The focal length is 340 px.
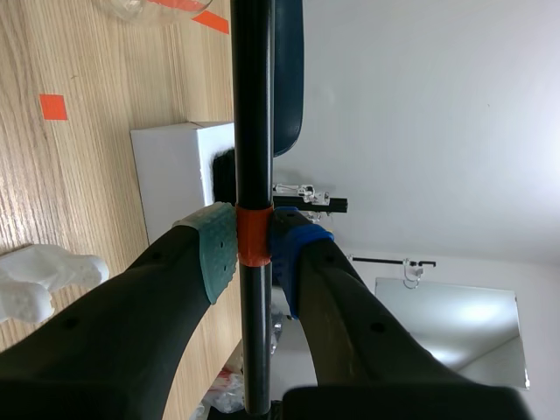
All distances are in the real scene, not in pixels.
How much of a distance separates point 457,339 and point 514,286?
54.3 centimetres

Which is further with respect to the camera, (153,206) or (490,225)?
(490,225)

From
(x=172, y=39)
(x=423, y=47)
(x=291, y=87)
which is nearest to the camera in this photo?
(x=172, y=39)

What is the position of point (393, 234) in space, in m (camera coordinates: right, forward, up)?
(0.743, 2.364, -0.181)

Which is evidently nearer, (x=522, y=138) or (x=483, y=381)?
(x=522, y=138)

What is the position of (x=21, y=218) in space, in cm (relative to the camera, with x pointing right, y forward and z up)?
(-19.2, 24.5, -0.8)

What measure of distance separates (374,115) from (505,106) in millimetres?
527

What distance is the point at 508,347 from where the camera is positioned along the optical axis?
83.93 inches

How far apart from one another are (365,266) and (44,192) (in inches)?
99.21

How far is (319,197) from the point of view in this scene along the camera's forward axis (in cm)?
187.5

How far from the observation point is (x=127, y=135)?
340 millimetres

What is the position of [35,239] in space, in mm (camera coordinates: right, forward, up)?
(-190, 256, -24)

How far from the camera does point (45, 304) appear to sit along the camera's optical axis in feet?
0.665

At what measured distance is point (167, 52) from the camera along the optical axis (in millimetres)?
392

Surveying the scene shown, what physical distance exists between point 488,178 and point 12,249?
6.389 ft

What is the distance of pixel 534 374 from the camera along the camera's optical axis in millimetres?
2030

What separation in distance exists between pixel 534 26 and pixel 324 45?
722mm

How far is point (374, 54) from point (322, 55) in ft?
0.676

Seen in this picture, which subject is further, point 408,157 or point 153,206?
point 408,157

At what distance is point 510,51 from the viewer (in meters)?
1.223

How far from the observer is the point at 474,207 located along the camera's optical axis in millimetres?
1949

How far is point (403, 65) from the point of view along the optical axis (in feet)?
4.399

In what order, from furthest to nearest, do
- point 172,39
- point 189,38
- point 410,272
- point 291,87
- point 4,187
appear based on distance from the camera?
point 410,272
point 291,87
point 189,38
point 172,39
point 4,187
